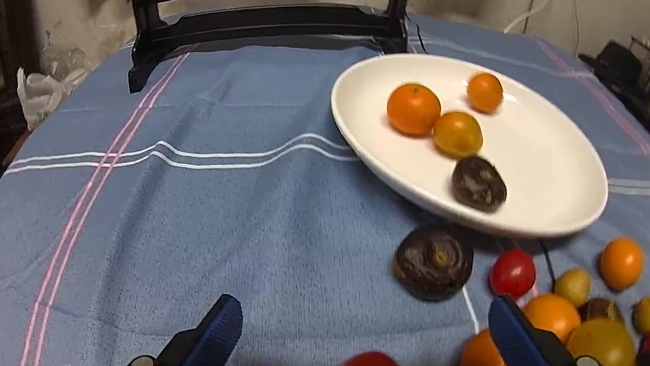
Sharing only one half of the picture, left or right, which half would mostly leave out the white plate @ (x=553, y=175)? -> left
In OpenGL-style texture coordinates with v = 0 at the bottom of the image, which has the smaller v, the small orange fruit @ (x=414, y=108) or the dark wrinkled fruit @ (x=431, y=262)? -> the dark wrinkled fruit
